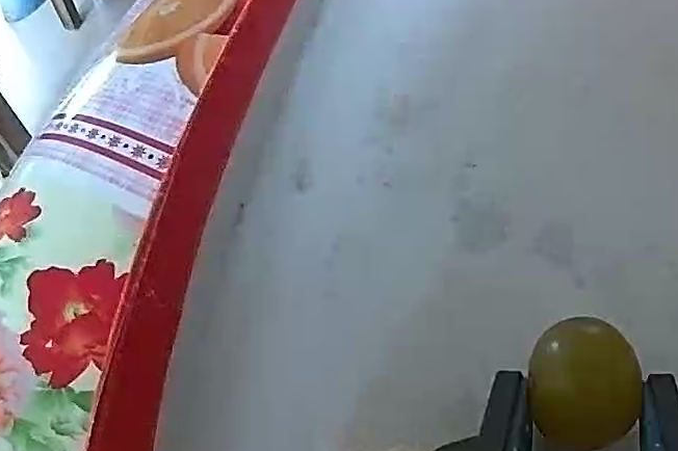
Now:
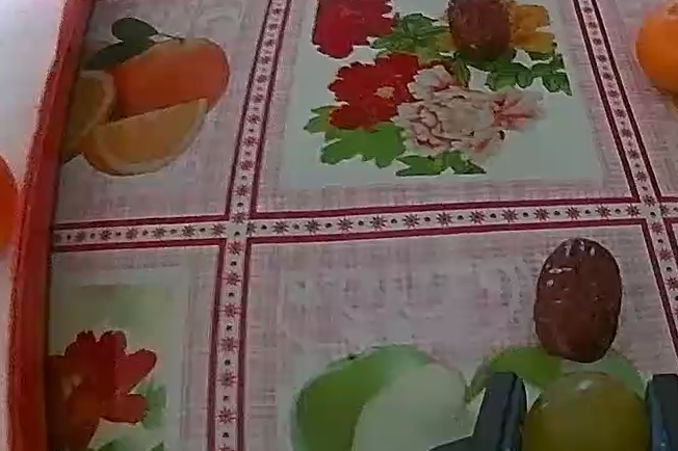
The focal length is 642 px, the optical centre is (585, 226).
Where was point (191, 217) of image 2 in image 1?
out of view
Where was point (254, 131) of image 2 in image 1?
out of view
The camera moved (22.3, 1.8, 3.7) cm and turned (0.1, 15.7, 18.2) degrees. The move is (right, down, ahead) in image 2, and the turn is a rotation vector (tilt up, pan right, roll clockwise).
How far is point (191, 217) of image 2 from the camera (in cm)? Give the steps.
In image 1: out of view, so can't triangulate
Depth: about 15.7 cm
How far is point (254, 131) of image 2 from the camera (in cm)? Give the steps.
In image 1: out of view, so can't triangulate
Depth: about 17.8 cm
